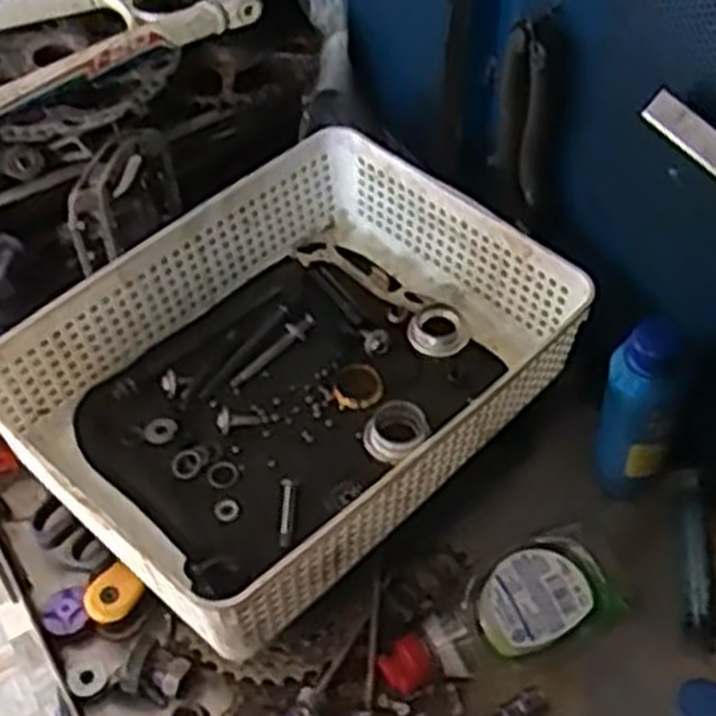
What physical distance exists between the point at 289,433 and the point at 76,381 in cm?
15.0

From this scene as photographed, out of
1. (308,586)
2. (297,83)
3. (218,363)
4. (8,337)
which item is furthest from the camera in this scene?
(297,83)

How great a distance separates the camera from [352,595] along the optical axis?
24.13 inches

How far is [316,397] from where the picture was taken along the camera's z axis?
67.0 cm

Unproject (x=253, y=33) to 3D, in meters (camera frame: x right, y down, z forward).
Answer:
(-0.085, -0.266, 0.834)

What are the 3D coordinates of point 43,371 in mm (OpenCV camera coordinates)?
(-204, 10, 654)

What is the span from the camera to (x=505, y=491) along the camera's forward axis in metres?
0.689

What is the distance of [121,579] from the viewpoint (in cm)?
61.7

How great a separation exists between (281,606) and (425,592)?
121 millimetres

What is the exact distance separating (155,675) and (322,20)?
1.788ft

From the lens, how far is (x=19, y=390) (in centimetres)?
64.3

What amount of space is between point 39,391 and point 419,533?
26.7cm

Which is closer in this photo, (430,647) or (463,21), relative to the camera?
(430,647)

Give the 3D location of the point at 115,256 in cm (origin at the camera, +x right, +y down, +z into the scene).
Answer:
(-16.2, -6.7, 67.3)

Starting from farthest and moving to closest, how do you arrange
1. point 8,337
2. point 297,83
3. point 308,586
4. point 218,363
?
1. point 297,83
2. point 218,363
3. point 8,337
4. point 308,586

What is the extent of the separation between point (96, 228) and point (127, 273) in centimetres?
3.4

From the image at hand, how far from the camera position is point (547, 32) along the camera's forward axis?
1.962 feet

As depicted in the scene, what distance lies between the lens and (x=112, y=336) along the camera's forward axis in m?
0.685

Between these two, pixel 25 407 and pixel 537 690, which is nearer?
pixel 537 690

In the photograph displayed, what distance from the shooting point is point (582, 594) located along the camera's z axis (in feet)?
1.924

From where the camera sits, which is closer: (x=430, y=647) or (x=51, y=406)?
(x=430, y=647)

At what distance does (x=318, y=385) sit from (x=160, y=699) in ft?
0.736

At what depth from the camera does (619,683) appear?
0.594 m
